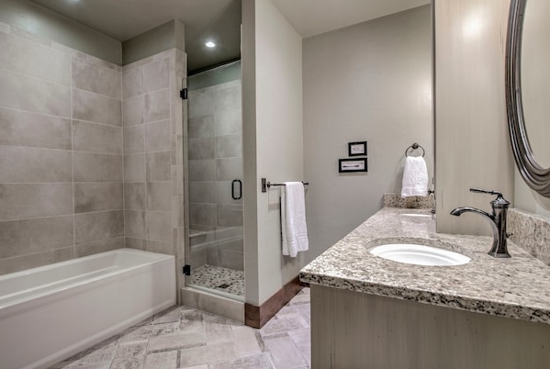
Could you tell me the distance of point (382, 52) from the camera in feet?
7.64

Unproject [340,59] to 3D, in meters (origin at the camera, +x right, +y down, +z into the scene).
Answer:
(0.62, -1.20, 2.50)

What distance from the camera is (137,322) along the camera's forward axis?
1965 millimetres

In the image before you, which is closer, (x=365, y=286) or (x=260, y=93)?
(x=365, y=286)

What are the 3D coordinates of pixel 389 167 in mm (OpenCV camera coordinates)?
(1009, -149, 2301)

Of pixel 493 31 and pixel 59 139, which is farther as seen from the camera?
pixel 59 139

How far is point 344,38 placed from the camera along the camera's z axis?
2.47 m

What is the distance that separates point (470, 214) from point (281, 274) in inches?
61.3

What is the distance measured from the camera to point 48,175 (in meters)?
2.06

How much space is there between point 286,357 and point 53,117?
2563mm

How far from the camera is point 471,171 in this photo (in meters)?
1.08

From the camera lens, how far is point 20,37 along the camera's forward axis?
191 cm

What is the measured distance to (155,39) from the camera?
2399 millimetres

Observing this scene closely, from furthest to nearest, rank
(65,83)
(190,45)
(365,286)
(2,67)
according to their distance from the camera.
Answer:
(190,45), (65,83), (2,67), (365,286)

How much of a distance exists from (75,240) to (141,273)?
768mm

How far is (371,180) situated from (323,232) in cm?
69

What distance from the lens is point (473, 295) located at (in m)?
0.54

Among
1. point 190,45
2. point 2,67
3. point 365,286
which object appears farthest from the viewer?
point 190,45

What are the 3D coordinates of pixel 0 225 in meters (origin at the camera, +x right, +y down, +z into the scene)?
(-1.99, 0.30, 1.81)

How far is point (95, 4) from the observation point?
2.04 metres

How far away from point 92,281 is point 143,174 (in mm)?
1064

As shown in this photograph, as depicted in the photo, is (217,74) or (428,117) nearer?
(428,117)

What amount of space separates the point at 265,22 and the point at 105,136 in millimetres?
1818
